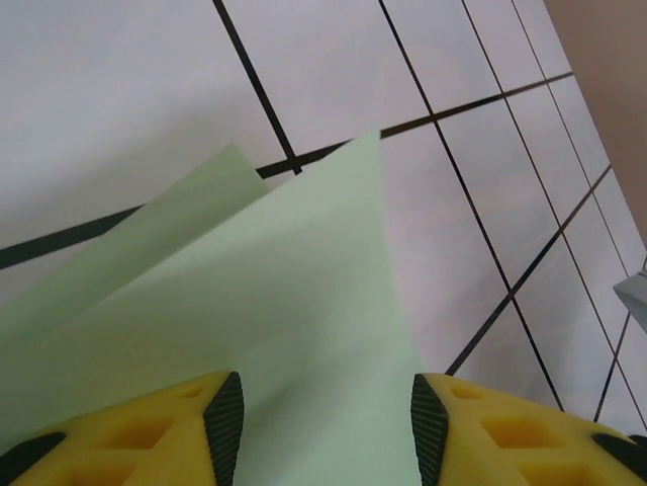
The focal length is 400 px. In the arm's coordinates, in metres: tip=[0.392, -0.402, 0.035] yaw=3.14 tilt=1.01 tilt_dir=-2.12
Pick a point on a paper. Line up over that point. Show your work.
Paper: pixel (283, 334)
Where the gripper would land: (275, 391)
Offset right in the picture ≈ 0.002 m
Offset up in the picture ≈ 0.015 m
Picture right, in the arm's axes = (cos(yaw), sin(yaw)) = (cos(3.14), sin(3.14)) = (-1.000, 0.002)
Picture up, in the arm's axes = (-sin(yaw), cos(yaw)) = (-0.002, -1.000)
Move = offset right × picture right + offset up × picture up = 0.002 × (-1.000, 0.002) + 0.015 × (-0.002, -1.000) = (-0.002, -0.015) m
Goal = tip + move = (0.392, -0.402) + (-0.002, -0.015) = (0.390, -0.417) m
Length of the move = √((-0.002)² + (-0.015)²) = 0.015 m
Already lined up (within 0.02 m)? 0.015 < 0.02, so yes
